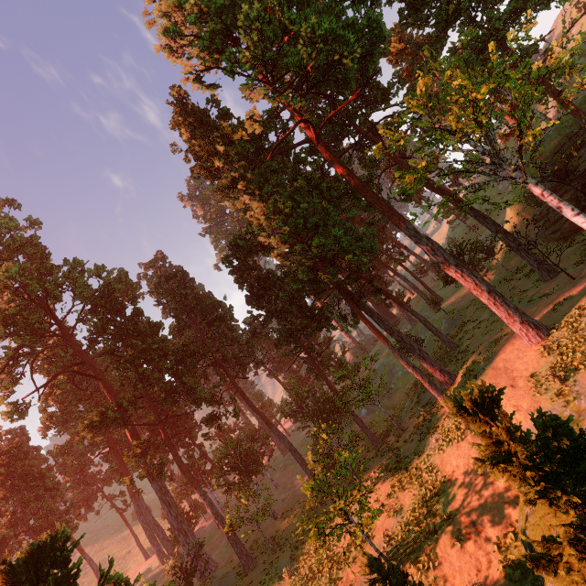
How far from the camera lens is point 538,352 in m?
16.8

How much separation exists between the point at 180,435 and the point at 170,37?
154ft

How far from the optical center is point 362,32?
733 inches

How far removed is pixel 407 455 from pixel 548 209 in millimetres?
27062

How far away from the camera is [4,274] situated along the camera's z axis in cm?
2630

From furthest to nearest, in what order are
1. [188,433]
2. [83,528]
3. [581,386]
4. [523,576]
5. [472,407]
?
[83,528], [188,433], [581,386], [523,576], [472,407]

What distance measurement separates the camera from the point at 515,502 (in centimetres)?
1148

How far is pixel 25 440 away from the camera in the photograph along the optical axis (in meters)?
45.5

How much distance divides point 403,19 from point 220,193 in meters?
23.0

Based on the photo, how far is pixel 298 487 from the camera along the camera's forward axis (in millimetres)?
33688

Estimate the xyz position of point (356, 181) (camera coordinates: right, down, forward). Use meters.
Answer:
(4.61, -8.05, 21.20)

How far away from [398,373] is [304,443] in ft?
59.7

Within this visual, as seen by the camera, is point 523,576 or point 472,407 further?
point 523,576

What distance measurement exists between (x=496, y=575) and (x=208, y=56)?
1202 inches

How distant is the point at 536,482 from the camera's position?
6340 millimetres

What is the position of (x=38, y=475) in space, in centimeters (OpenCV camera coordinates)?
(-3092, 2223, 3566)

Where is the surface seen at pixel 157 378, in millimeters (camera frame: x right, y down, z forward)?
(-12863, 8154, 27906)

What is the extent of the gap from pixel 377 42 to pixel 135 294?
3893cm

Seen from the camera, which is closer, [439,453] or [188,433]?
[439,453]

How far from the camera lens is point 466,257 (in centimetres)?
5153

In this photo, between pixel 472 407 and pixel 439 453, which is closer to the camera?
pixel 472 407

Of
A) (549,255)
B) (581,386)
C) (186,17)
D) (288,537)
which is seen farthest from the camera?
(549,255)

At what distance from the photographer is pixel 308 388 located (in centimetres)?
3662
